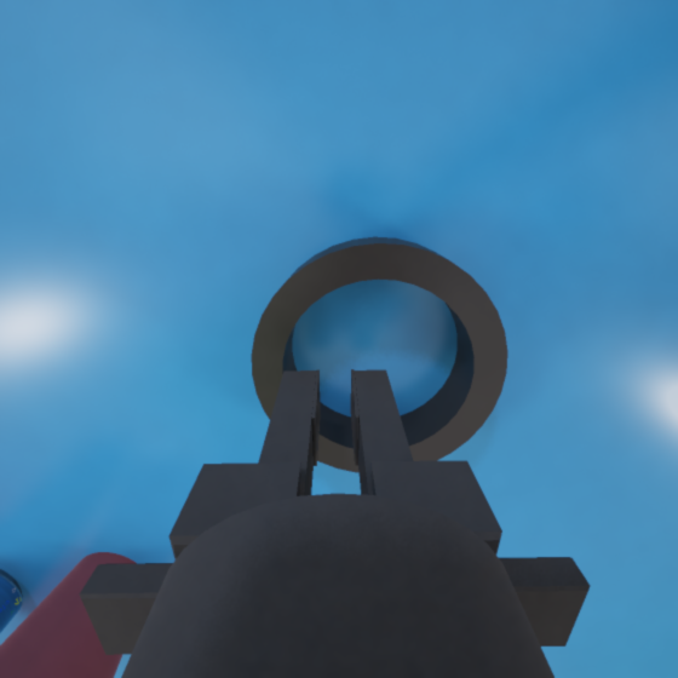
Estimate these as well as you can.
Give me the depth of the cup @ (61, 632). Report lengths in cm. A rough figure will do.

17 cm

Give me the depth of the spot at pixel (550, 280). Report lengths in cm. A rough figure will do.

15 cm

Give me the depth of the spot at pixel (251, 200). Report lengths in cm. A rough figure will do.

14 cm

Give me the depth of the spot at pixel (506, 505). Report lengths in cm. A rough figure will do.

19 cm

Give me the depth of the spot at pixel (0, 434). Report lengths in cm. A rough figure will do.

19 cm

Give me the depth of the spot at pixel (86, 321). Report lengths in cm. A rough figure will do.

16 cm

Camera-to-spot at pixel (143, 210) range (cm)? A rough figure will do.

14 cm

